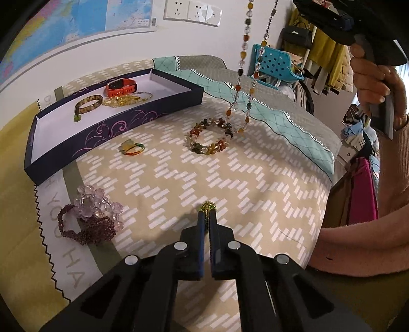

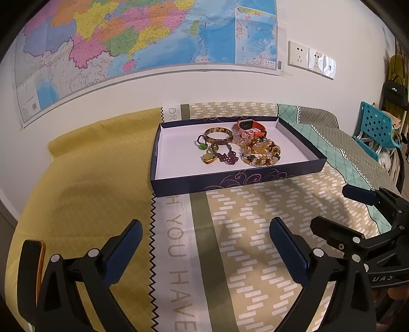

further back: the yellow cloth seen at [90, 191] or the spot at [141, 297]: The yellow cloth seen at [90, 191].
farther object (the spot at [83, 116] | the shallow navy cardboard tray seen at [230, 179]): The spot at [83, 116].
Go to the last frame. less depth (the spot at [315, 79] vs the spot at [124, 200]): The spot at [124, 200].
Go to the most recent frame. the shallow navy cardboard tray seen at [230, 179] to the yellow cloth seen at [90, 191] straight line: 23.2 centimeters.
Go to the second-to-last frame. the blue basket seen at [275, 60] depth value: 60.5 centimeters.
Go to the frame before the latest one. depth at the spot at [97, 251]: 9.5 centimeters.
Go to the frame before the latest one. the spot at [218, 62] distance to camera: 50.9 centimeters.
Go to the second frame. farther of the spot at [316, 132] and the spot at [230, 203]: The spot at [316, 132].
